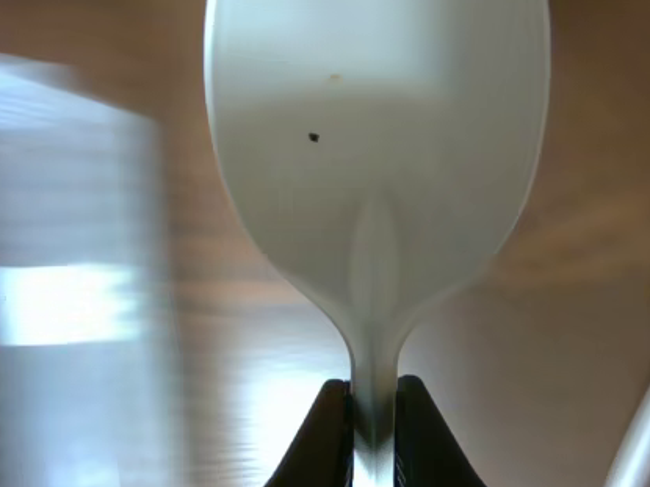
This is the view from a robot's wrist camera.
The spot at pixel (33,479) from the spot at pixel (245,307), distance? Report lengths in centimetres.
Answer: I'd say 16.5 centimetres.
What distance is the spot at pixel (119,194) from the camera at? Report lengths in centimetres.
Answer: I'd say 27.7 centimetres.
Estimate how far from the lens the spot at pixel (245,307) is. Report lengths in centimetres.
Answer: 28.2 centimetres from the camera.
